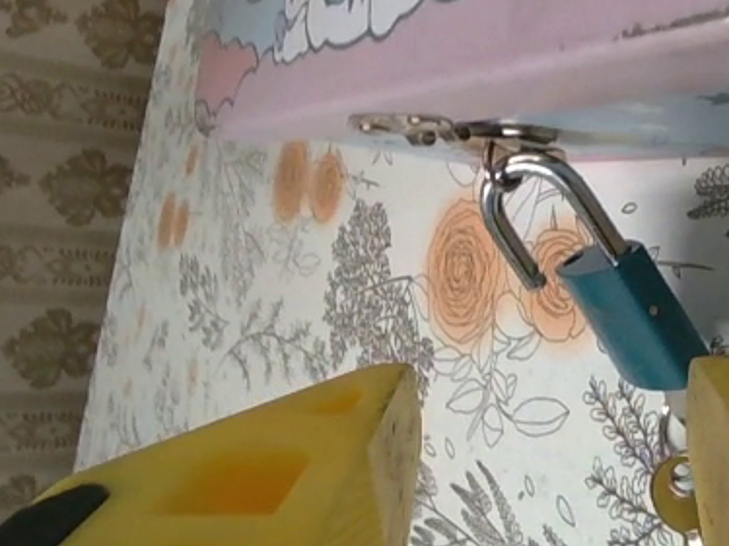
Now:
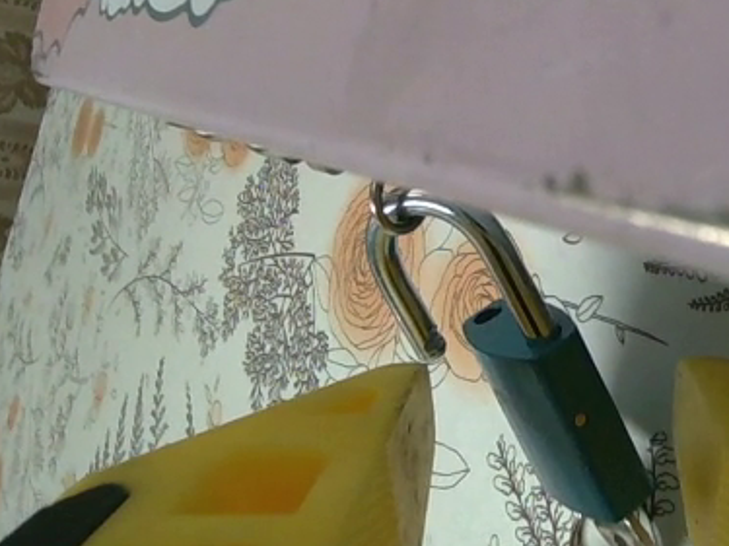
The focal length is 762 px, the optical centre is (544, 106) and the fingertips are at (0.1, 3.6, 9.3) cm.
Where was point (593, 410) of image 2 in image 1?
[663, 303]
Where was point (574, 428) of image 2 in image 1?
[650, 317]
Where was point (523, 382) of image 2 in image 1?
[607, 292]
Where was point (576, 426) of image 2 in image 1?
[651, 315]
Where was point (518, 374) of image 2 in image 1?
[602, 286]
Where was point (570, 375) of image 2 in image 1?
[643, 277]
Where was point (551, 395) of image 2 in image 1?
[630, 288]
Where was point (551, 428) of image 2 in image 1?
[631, 326]
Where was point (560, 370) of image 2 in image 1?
[636, 271]
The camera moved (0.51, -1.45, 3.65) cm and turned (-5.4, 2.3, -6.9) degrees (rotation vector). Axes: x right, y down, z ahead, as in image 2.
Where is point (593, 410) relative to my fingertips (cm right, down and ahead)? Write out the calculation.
In image 1: (663, 303)
Lens distortion: small
With the camera's turn undone = (663, 303) rotated by (5.4, -2.3, 6.9) degrees = (610, 238)
Parallax in y = 238 - 410 = -172 px
Pixels from centre = 238 - 106 = 132 px
Depth = (focal length · move down - pixels from centre · move ahead) / parallax = (762 · (-1.45) - 132 · 3.65) / (-172) = (-1104.9 - 481.8) / (-172) = -1586.7 / (-172) = 9.2 cm
Right of the camera = (x - centre x) · depth / focal length = (593 - 544) · 9.2 / 762 = 0.6 cm
Down from the camera = (y - centre y) · depth / focal length = (410 - 106) · 9.2 / 762 = 3.7 cm
Offset = (right, down, depth) - fingertips = (0.6, 3.7, 9.2) - (0.1, 3.6, 9.3) = (0.5, 0.1, -0.1) cm
Would the fingertips close on that exact spot? yes
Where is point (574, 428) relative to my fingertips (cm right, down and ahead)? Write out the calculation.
In image 1: (650, 317)
Lens distortion: small
With the camera's turn undone = (650, 317) rotated by (5.4, -2.3, 6.9) degrees = (596, 250)
Parallax in y = 250 - 428 = -178 px
Pixels from centre = 250 - 106 = 144 px
Depth = (focal length · move down - pixels from centre · move ahead) / parallax = (762 · (-1.45) - 144 · 3.65) / (-178) = (-1104.9 - 525.6) / (-178) = -1630.5 / (-178) = 9.2 cm
Right of the camera = (x - centre x) · depth / focal length = (574 - 544) · 9.2 / 762 = 0.4 cm
Down from the camera = (y - centre y) · depth / focal length = (428 - 106) · 9.2 / 762 = 3.9 cm
Offset = (right, down, depth) - fingertips = (0.4, 3.9, 9.2) - (0.1, 3.6, 9.3) = (0.3, 0.3, -0.1) cm
Would the fingertips close on that exact spot? yes
